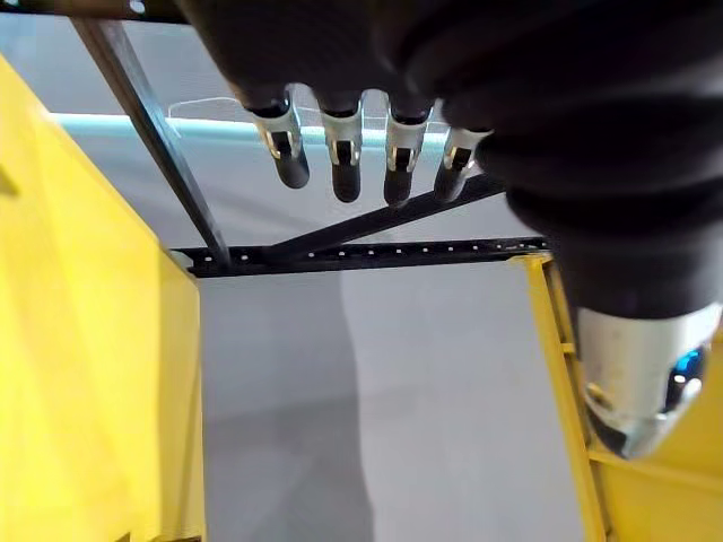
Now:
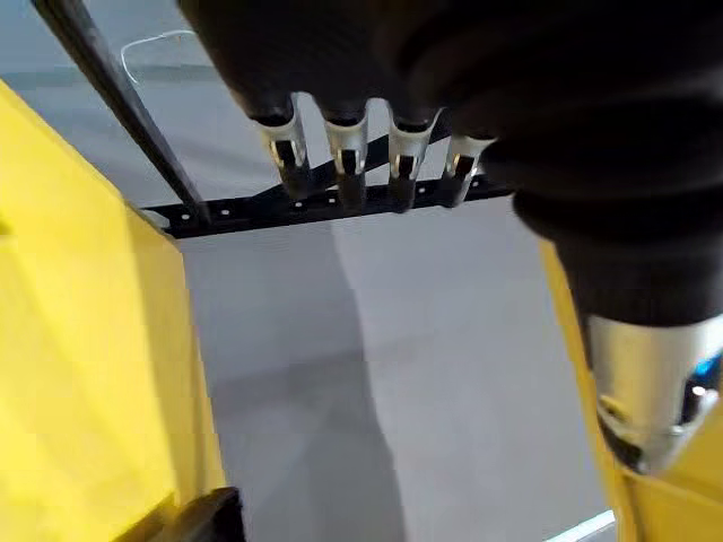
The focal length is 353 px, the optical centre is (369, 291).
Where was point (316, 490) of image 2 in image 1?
[294, 539]
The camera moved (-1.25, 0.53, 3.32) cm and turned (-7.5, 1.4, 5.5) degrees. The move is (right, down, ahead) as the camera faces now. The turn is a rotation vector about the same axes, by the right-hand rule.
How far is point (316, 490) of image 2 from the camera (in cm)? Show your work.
In image 1: (294, 539)
Lens distortion: small
With the camera's turn undone = (294, 539) rotated by (7.5, -1.4, -5.5) degrees = (311, 482)
Parallax in y = 482 - 490 = -8 px, too small to triangulate
Estimated depth ≈ 51.7 cm
